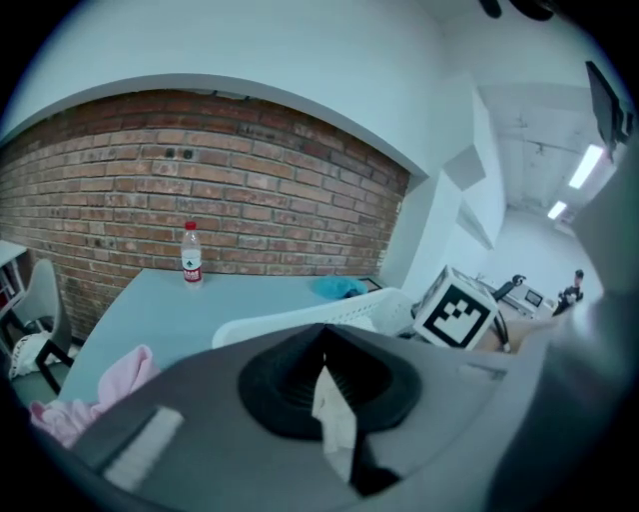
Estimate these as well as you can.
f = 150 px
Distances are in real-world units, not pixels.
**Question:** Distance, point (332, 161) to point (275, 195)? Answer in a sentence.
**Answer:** In the real scene, point (332, 161) and point (275, 195) are separated by 28.4 cm, point to point.

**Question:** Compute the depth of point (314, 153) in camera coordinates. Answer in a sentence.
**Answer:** Relative to the camera, point (314, 153) sits at a depth of 54.1 cm.

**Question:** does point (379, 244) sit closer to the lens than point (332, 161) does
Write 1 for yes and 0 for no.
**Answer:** 0

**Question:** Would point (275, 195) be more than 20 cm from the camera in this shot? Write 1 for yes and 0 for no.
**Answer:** 1

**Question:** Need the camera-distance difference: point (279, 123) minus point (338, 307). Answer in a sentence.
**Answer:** Along the optical axis, point (279, 123) lies beyond point (338, 307) by 21.5 cm.

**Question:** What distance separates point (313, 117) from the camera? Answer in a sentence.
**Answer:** Seen from the camera, point (313, 117) lies at a depth of 48.0 cm.

